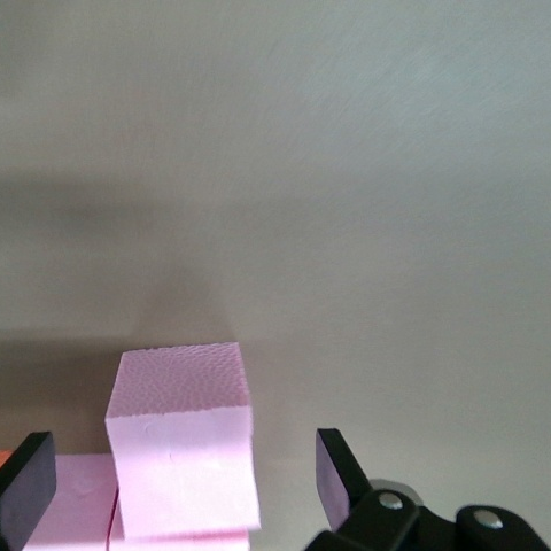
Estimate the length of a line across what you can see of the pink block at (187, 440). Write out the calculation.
Real size: about 5.5 cm
Endpoints: (111, 447), (251, 435)
Size in the image = sqrt((251 - 111)^2 + (447 - 435)^2) = 141 px
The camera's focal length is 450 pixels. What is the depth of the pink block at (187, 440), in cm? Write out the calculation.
Depth = focal length * real size / size in the image = 450 * 5.5 / 141 = 17.6 cm
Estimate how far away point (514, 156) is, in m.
0.21
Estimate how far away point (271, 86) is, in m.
0.20
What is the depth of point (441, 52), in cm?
19.7
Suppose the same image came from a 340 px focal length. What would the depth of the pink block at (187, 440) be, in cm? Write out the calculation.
Depth = focal length * real size / size in the image = 340 * 5.5 / 141 = 13.3 cm
